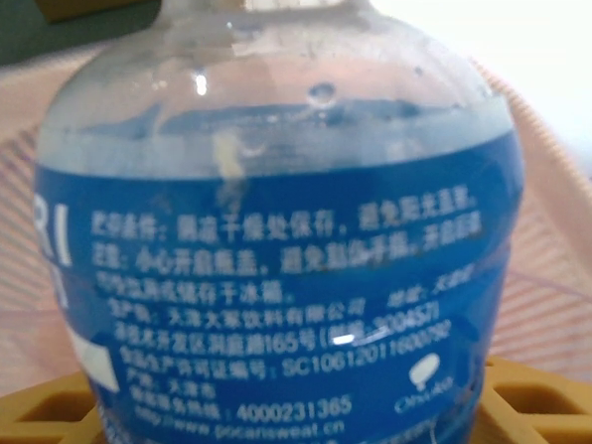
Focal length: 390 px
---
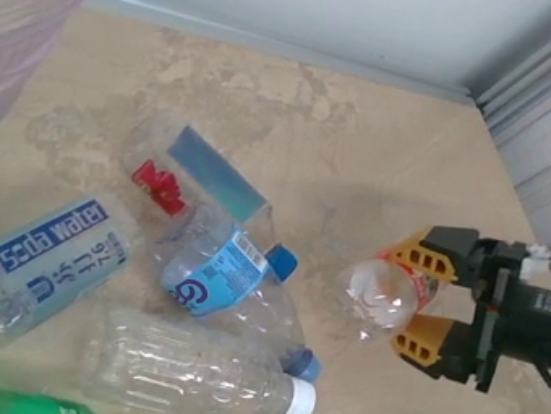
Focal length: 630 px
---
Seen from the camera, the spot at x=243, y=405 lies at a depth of 42 cm.
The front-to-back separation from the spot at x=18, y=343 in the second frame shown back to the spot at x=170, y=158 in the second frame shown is 13 cm.
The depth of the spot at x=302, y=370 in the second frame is 48 cm.
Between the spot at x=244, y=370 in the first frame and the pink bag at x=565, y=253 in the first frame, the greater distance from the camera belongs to the pink bag at x=565, y=253 in the first frame.
